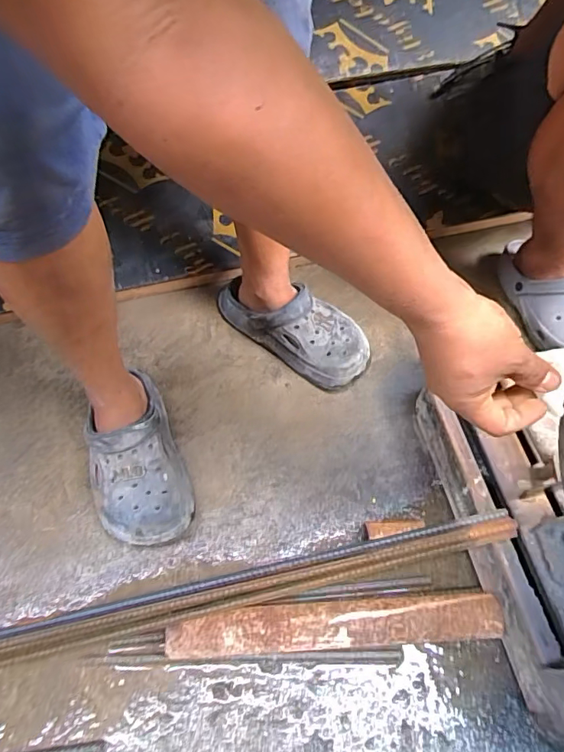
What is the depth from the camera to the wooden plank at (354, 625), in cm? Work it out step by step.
Edge pixels: (165, 636), (503, 615)
Real size across the view ≈ 38.8 cm
Apparent size = sqrt((503 - 165)^2 + (636 - 615)^2) = 339 px
Focal length ≈ 470 px
Depth = focal length * real size / apparent size = 470 * 38.8 / 339 = 53.8 cm
